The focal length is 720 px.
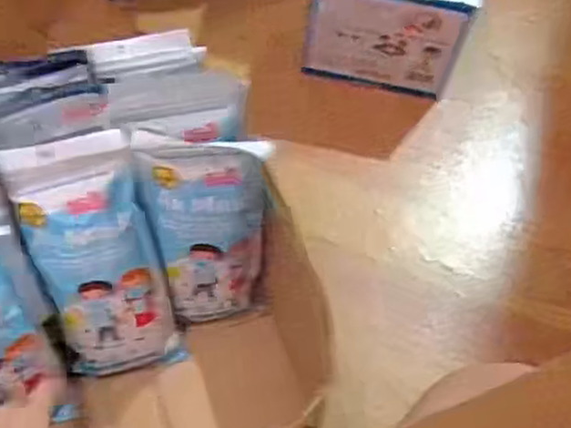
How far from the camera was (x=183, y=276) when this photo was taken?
0.617 metres

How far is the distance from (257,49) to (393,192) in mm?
261

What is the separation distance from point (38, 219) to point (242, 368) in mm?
222

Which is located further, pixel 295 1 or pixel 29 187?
pixel 295 1

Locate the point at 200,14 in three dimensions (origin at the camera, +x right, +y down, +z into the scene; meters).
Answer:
(-0.103, -0.243, 0.876)

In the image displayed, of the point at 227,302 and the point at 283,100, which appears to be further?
the point at 283,100

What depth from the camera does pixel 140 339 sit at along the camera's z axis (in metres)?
0.612

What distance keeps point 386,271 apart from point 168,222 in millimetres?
245

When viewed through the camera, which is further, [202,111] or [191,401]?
[191,401]

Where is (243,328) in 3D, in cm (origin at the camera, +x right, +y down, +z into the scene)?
(-3.8, 10.3, 65.1)

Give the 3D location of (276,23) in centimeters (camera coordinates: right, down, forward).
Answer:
(-1.1, -23.2, 87.7)

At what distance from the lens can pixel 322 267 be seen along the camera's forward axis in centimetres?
71.4

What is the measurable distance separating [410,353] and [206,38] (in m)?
0.457

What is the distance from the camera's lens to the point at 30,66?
546mm

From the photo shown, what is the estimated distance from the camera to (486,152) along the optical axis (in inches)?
30.56

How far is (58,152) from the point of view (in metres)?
0.520

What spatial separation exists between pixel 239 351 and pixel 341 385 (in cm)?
9.7

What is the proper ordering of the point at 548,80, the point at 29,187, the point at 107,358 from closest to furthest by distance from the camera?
the point at 29,187
the point at 107,358
the point at 548,80

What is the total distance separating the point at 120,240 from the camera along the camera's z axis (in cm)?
55.8

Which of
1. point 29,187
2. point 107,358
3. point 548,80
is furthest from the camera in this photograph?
point 548,80

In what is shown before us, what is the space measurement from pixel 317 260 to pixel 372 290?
0.061 m

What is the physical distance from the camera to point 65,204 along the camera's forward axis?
0.538m

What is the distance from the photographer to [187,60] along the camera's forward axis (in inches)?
22.03
